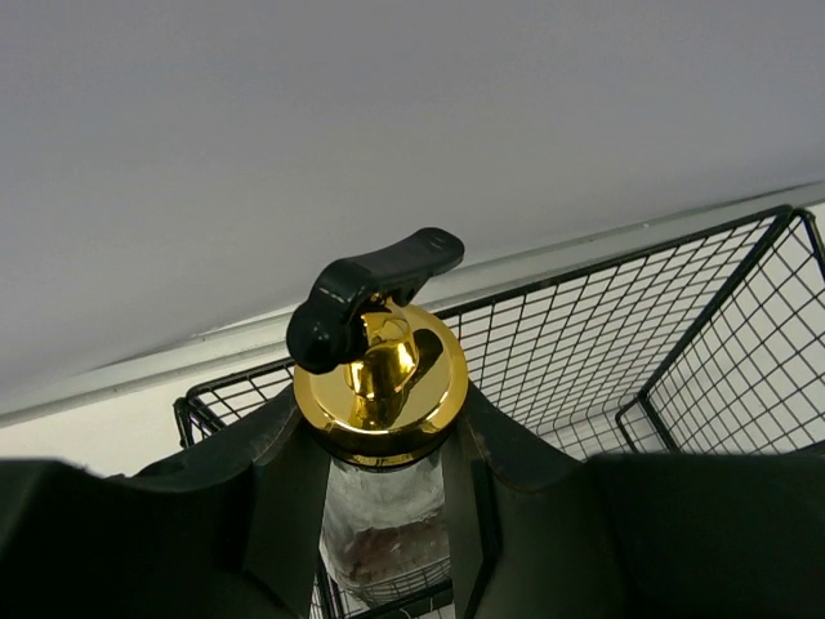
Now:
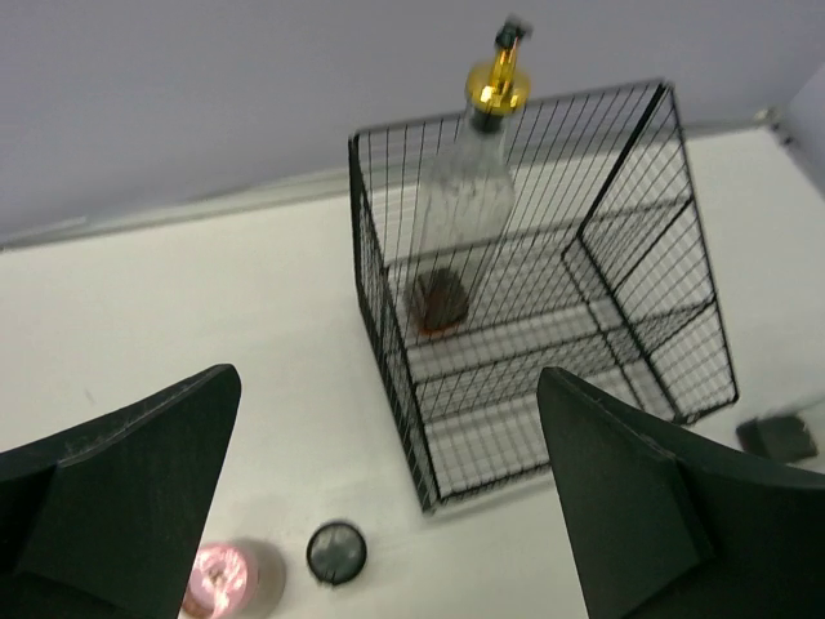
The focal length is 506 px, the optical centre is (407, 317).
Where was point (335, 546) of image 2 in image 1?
out of view
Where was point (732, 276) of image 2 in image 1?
out of view
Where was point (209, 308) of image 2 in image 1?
hidden
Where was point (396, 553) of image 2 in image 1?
out of view
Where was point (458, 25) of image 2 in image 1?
[424, 116]
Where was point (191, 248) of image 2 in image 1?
[92, 444]
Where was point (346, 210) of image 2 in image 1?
hidden
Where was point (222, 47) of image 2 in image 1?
[64, 196]
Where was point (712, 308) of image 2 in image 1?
out of view
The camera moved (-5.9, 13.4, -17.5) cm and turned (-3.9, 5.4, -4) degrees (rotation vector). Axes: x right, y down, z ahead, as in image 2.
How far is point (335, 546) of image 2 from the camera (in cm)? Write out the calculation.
Same point in image 1: out of view, so can't triangulate
Depth ~ 33.8 cm
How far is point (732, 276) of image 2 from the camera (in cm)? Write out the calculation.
Same point in image 1: out of view, so can't triangulate
Depth ~ 58.9 cm
